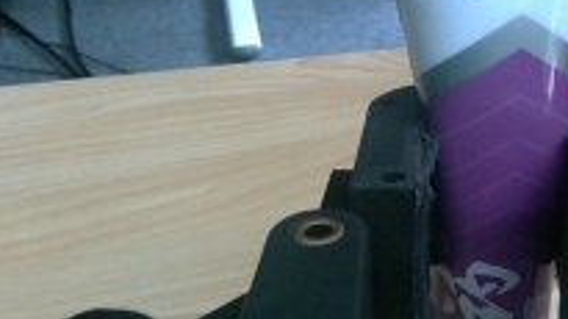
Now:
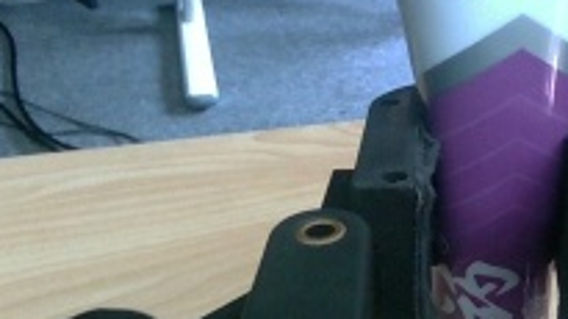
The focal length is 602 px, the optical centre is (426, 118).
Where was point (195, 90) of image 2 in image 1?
[240, 41]
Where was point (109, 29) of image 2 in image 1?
out of view
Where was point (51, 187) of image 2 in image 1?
[110, 106]
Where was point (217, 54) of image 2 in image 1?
[260, 6]
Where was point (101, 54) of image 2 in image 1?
[149, 8]
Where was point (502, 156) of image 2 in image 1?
moved
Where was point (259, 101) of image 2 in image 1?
[301, 52]
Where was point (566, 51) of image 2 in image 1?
moved
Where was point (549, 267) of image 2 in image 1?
on the gripper
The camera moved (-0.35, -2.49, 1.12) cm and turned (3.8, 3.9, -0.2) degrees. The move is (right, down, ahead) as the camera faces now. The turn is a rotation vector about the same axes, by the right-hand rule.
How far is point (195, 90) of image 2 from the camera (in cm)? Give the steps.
Same point in image 1: (240, 41)
Lens distortion: small
With the camera's turn undone = (240, 41) rotated by (-3.8, -3.9, 0.2) degrees = (196, 79)
Shift in y = 79 - 90 = -11 px
Pixels from centre = 79 - 118 = -39 px
Depth = (focal length * move down - pixels from centre * move ahead) / shift = (602 * (-2.49) - (-39) * 1.12) / (-11) = (-1498.98 - (-43.68)) / (-11) = -1455.3 / (-11) = 132.3 cm
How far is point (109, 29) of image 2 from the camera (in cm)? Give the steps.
Same point in image 1: out of view, so can't triangulate
Depth: about 152.6 cm
